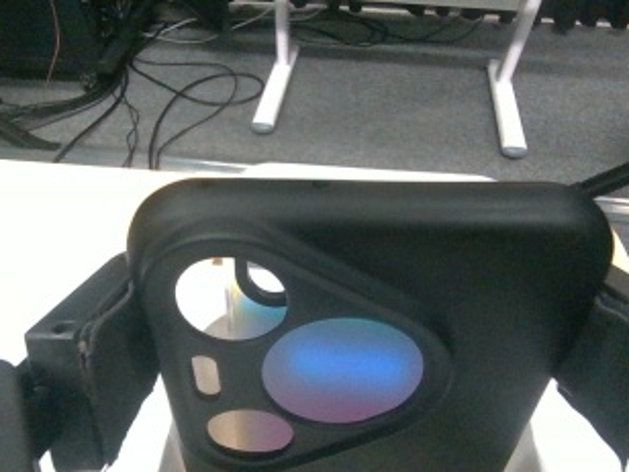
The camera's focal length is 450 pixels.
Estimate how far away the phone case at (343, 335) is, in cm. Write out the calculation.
True size ≈ 7.3 cm
Opposite edges: (154, 335), (572, 335)
Size in pixels = 572 - 154 = 418 px
Distance from the camera = focal length * true size / size in pixels = 450 * 7.3 / 418 = 7.9 cm
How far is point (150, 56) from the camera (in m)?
1.643
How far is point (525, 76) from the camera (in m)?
1.588
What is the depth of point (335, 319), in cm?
7.4
